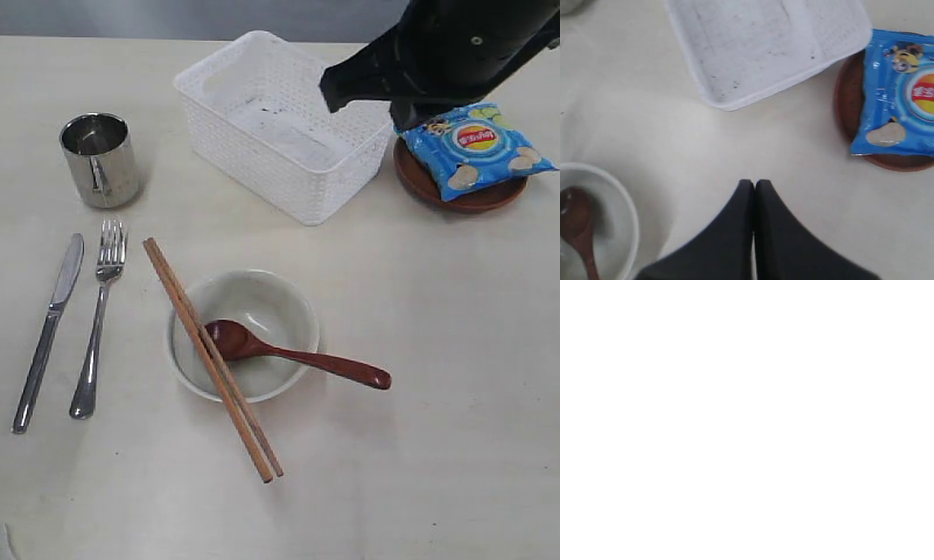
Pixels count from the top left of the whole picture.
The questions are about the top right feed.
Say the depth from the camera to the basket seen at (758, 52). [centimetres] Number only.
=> 32
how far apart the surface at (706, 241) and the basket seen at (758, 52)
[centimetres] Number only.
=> 28
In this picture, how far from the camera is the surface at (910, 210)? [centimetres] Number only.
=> 31
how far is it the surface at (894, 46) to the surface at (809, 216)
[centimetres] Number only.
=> 19
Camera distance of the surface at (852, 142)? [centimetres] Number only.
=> 30
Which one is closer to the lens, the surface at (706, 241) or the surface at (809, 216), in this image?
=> surface at (706, 241)
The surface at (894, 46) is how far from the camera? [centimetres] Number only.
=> 29
